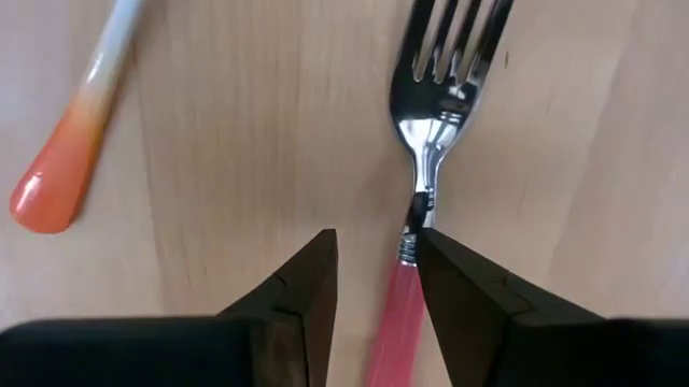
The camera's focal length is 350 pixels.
Operator: What's the z-distance of the pink-handled fork seen at (427, 140) from the camera? No need to be exact.
Robot: 11 cm.
Operator: How far is pixel (420, 98) from me, looking through this camera? No need to be exact.
Robot: 10 cm.
Operator: camera distance: pixel (448, 36) less than pixel (95, 285)? Write 1 for yes and 0 for no.
Robot: 1
Operator: How far does the pink handle seen at (392, 312) lie from the point of view of this shot? No need to be exact.
Robot: 13 cm.
Operator: What depth does the camera see pixel (55, 92) at? No need to be exact.
Robot: 10 cm.
